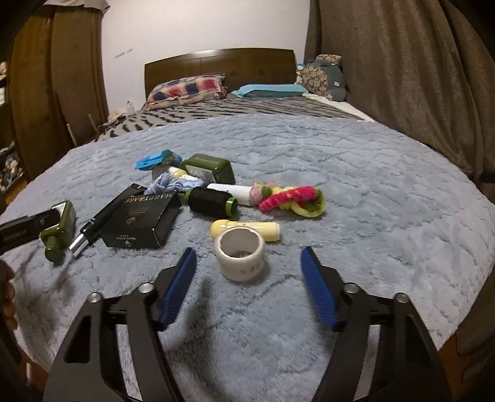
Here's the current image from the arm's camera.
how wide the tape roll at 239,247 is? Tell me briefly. Close to 31 millimetres.
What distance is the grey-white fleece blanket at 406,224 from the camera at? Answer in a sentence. Its depth is about 162 millimetres.
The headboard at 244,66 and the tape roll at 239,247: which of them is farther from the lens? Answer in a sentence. That would be the headboard.
